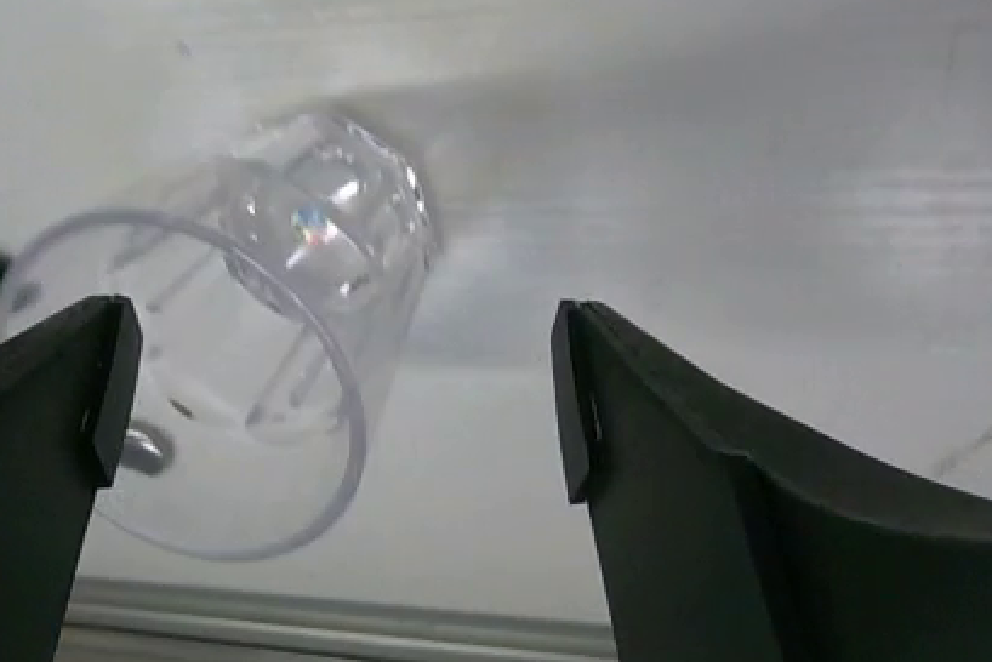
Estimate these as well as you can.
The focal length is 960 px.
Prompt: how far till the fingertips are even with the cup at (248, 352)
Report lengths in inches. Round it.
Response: Still 3 inches.

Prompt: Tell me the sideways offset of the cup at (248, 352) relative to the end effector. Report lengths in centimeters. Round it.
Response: It comes to 3 centimeters to the left.

